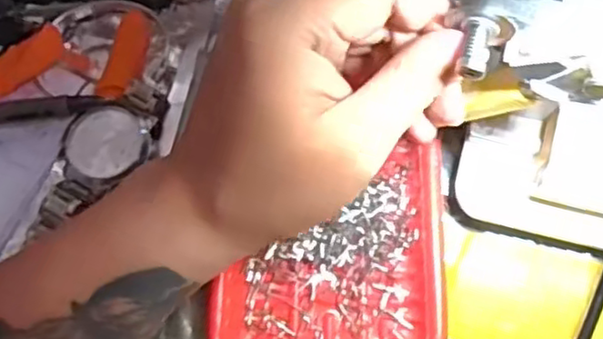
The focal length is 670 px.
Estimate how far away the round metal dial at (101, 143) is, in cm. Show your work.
Edge pixels: (62, 141), (151, 141)
Physical span: about 4.5 cm
Apparent span = 151 - 62 = 89 px
Depth = focal length * physical span / apparent span = 670 * 4.5 / 89 = 33.9 cm
